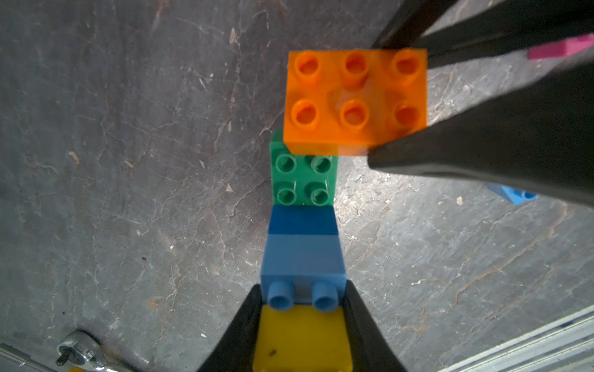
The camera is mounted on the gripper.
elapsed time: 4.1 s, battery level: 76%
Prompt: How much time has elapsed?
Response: 4.1 s

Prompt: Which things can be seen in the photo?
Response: Toy bricks in several colours, dark gripper fingers, a grey surface and a metal fitting near the corner.

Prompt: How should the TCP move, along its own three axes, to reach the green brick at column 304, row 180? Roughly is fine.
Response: Shift 0 cm to the right, 4 cm up and 3 cm forward.

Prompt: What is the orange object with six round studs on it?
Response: It is a toy building brick.

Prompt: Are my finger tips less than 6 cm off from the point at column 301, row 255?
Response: yes

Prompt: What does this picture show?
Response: A robot's dark gripper fingers are seen with colourful toy building bricks over a dark, marbled grey surface.

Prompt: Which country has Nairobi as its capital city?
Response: Nairobi is the capital of Kenya.

